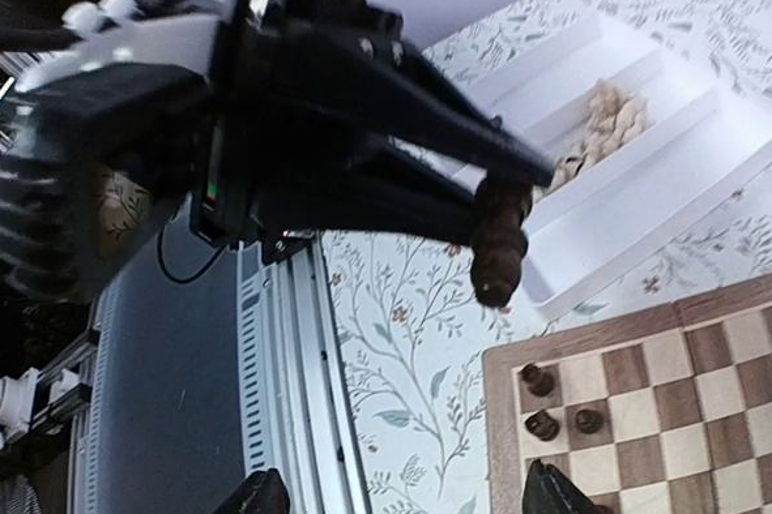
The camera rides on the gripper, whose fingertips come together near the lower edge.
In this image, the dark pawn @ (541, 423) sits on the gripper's right.
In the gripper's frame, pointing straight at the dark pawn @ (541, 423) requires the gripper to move down.
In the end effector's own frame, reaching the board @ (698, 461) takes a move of 179 mm to the right, 107 mm down and 73 mm forward.
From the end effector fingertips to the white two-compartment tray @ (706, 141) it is 390 mm.
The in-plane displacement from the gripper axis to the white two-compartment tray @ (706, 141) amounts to 275 mm to the right and 49 mm up.
